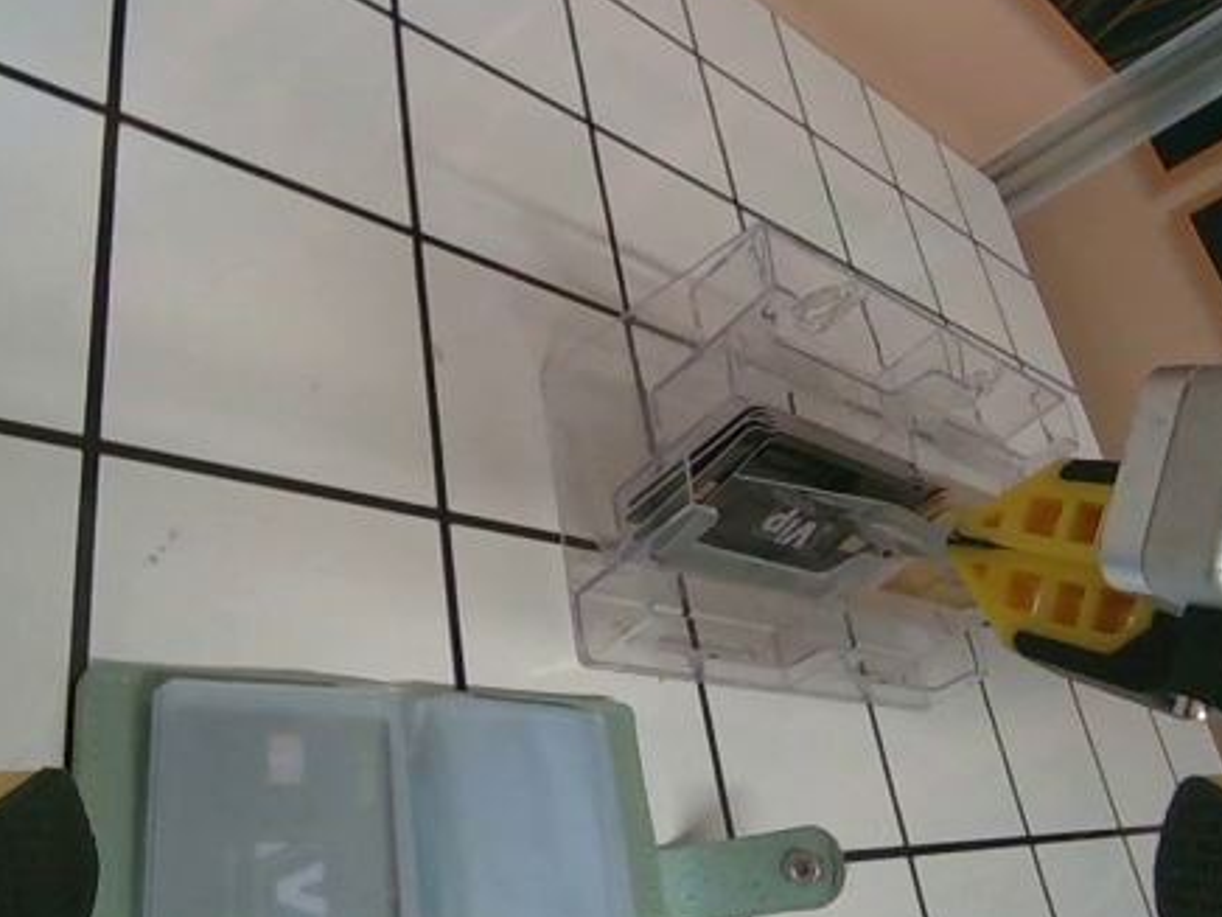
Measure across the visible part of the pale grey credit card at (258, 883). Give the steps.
True span ≈ 5.5 cm
Edges: (144, 883), (399, 883)
Span in pixels = 399 - 144 = 255 px
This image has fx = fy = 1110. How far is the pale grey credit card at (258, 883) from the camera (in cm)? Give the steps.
Distance from the camera = focal length · true span / span in pixels = 1110 · 5.5 / 255 = 23.9 cm
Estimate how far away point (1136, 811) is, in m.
0.560
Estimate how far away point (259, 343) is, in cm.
29.7
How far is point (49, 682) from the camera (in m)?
0.221
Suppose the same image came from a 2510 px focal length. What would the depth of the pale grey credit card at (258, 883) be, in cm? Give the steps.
Distance from the camera = focal length · true span / span in pixels = 2510 · 5.5 / 255 = 54.1 cm
